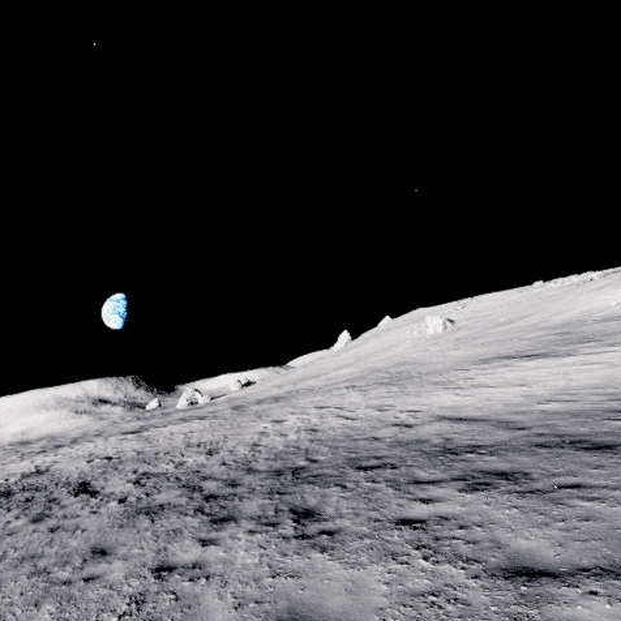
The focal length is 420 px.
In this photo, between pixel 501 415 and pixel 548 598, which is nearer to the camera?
pixel 548 598

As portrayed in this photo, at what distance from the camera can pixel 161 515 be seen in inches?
374

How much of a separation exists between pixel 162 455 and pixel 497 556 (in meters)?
18.0

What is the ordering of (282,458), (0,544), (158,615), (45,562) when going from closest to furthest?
1. (158,615)
2. (45,562)
3. (0,544)
4. (282,458)

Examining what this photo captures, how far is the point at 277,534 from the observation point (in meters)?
7.12

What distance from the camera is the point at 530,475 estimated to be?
8084 mm

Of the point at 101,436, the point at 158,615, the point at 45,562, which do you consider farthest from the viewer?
the point at 101,436

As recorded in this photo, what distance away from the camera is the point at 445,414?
1640cm

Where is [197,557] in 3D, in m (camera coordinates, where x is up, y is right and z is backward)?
(-4.23, -1.92, -6.62)

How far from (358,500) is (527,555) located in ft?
12.1

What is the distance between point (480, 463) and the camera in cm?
943

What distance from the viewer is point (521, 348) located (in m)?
29.3

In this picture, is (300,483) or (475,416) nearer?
(300,483)

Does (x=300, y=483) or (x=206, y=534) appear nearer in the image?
(x=206, y=534)

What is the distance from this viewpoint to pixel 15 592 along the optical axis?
20.8ft

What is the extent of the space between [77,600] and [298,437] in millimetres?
12218

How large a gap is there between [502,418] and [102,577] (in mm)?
12362

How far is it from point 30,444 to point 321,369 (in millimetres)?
43360

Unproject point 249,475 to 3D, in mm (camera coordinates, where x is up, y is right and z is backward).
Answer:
(-5128, -1875, -12265)

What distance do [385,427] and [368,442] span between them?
2422 millimetres

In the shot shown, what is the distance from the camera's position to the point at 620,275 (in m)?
39.9

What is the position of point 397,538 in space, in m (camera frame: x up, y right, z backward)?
(-3.51, 1.31, -6.18)

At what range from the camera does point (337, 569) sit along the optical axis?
5.47m
